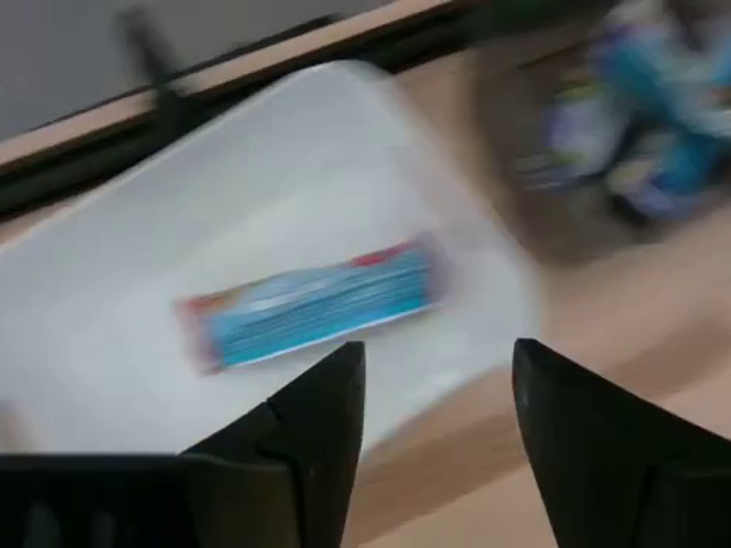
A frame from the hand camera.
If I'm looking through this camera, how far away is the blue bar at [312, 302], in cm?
Around 24.1 centimetres.
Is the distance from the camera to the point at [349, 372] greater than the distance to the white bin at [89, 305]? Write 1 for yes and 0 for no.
0
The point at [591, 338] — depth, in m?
Around 0.251 metres.
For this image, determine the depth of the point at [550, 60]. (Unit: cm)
Around 28.6 centimetres.
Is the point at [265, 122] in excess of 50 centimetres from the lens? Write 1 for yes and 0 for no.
0
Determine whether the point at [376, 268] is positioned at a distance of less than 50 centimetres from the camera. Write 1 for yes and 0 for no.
1
